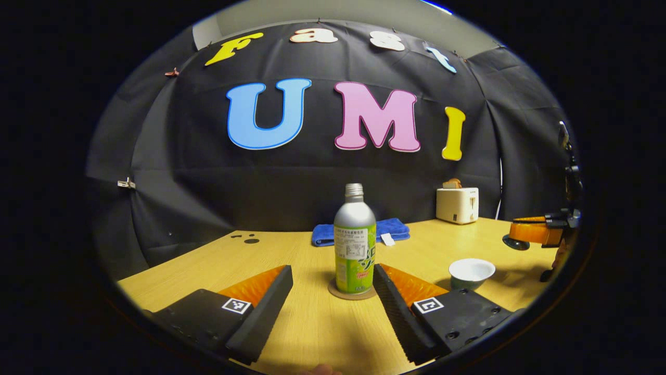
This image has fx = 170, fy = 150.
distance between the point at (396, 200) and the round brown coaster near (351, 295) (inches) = 19.6
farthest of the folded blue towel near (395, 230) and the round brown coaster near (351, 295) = folded blue towel
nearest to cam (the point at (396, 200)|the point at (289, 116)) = point at (289, 116)
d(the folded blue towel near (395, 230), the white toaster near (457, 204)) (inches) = 13.5
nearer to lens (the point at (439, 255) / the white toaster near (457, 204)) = point at (439, 255)
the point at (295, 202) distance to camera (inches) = 22.2
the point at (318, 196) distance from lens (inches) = 22.4
